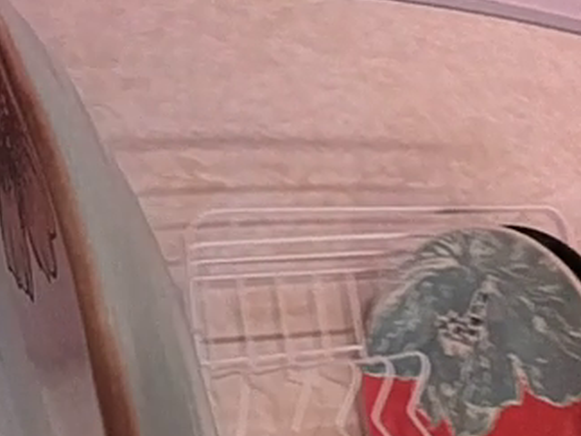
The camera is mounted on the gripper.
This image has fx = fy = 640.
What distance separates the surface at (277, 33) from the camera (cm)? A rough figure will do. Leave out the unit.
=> 59
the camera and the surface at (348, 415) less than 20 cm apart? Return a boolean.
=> false
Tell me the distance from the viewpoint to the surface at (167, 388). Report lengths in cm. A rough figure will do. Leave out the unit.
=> 8
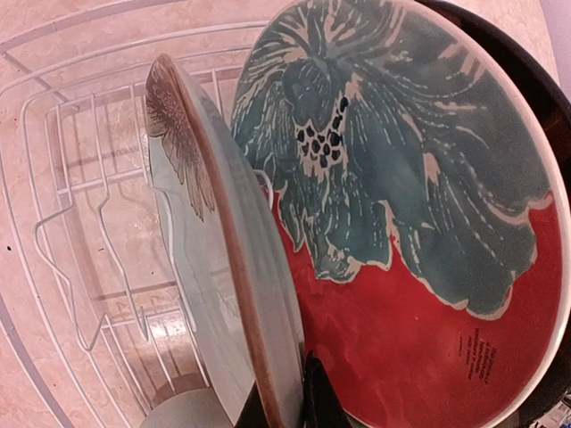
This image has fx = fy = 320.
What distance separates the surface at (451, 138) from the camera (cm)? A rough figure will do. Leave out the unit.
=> 8
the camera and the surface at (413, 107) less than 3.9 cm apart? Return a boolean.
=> false
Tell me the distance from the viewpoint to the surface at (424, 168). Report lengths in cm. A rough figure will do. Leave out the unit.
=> 10
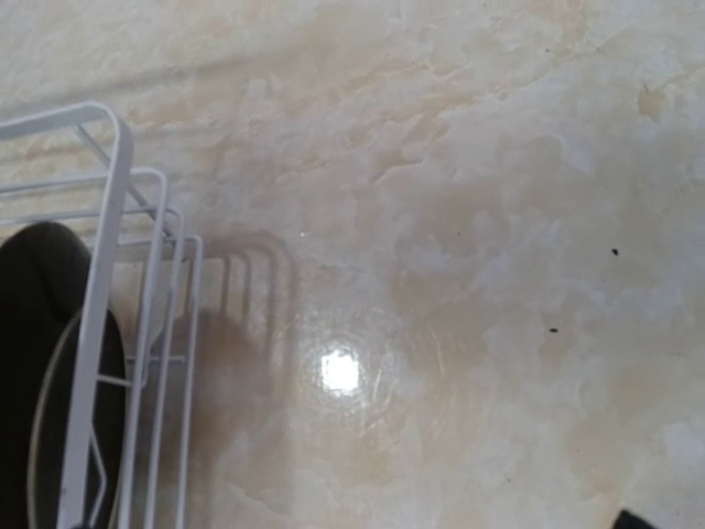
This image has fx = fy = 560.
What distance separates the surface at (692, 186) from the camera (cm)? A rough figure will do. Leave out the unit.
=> 25
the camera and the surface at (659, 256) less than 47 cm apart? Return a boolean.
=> true
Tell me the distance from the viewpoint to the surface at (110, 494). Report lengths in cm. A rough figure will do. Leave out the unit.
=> 21
